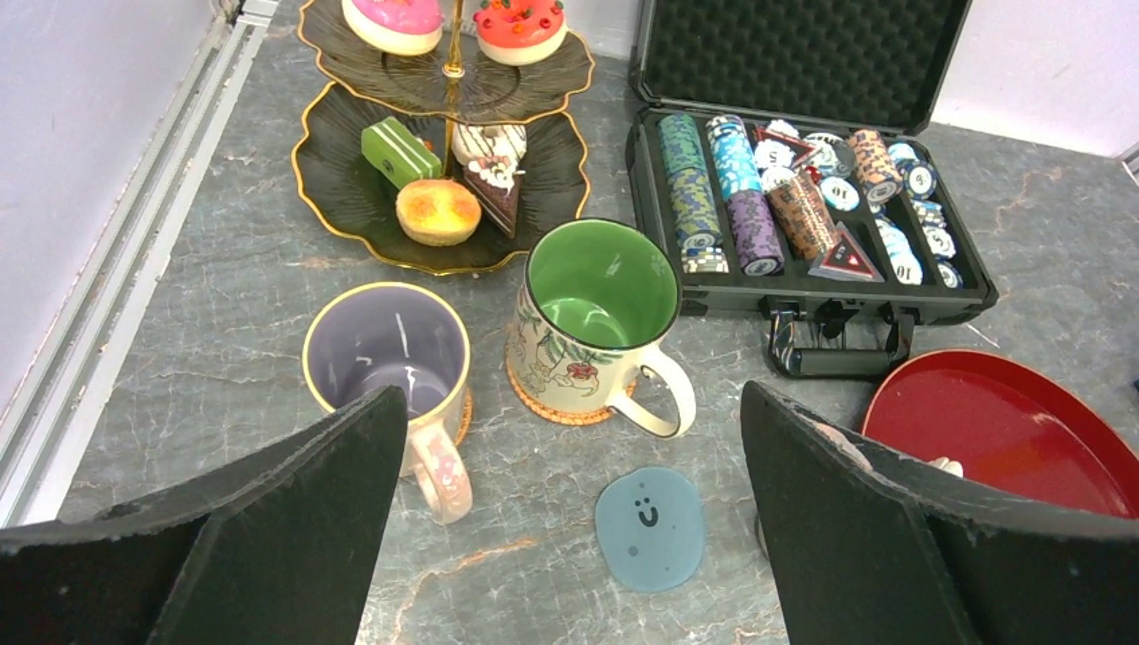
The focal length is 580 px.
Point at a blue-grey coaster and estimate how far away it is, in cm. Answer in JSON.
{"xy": [650, 507], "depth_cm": 42.4}
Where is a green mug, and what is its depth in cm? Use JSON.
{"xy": [599, 294], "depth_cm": 45.7}
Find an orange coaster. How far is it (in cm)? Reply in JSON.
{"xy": [563, 417], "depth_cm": 43.8}
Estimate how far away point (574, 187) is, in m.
0.52
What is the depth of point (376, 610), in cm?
35.7
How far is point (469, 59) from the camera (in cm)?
44.0
